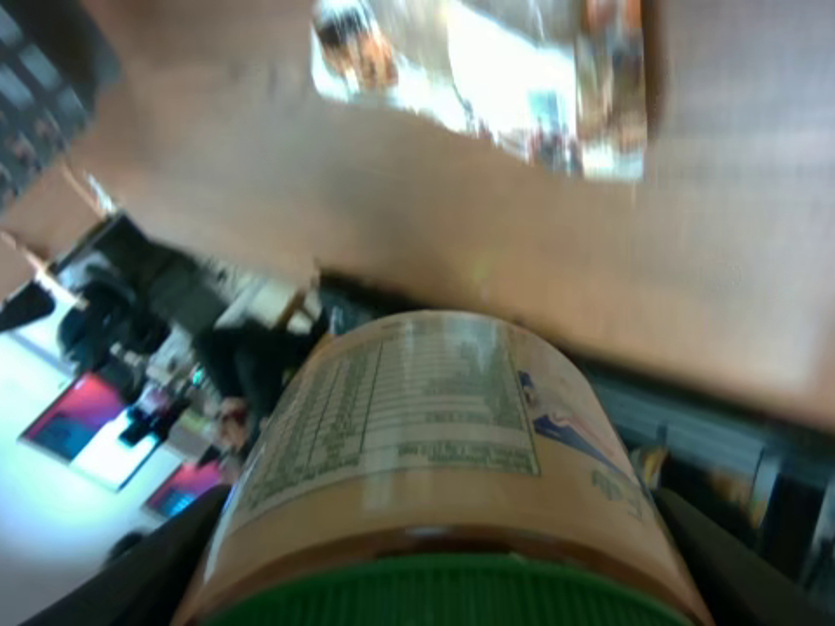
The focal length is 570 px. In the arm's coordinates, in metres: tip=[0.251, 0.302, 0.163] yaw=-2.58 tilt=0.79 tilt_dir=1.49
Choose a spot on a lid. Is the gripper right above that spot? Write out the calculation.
Lid: pixel (444, 590)
Where the gripper would land: (749, 8)
Error right in the picture ≈ 0.006 m (as if seen from straight overhead; perspective puts the point's pixel left of the landing spot)
Error up in the picture ≈ 0.036 m (as if seen from straight overhead; perspective puts the point's pixel below the landing spot)
Picture right, in the arm's axes = (cos(yaw), sin(yaw)) = (cos(-2.58), sin(-2.58)) = (-0.846, -0.533)
Picture up, in the arm's axes = (-sin(yaw), cos(yaw)) = (0.533, -0.846)
Move = error right × picture right + error up × picture up = 0.006 × (-0.846, -0.533) + 0.036 × (0.533, -0.846) = (0.014, -0.034) m
Goal = tip + move = (0.251, 0.302) + (0.014, -0.034) = (0.265, 0.268) m
Length of the move = √(0.014² + (-0.034)²) = 0.037 m
Lined up (within 0.02 m)? 0.037 ≥ 0.02, so no
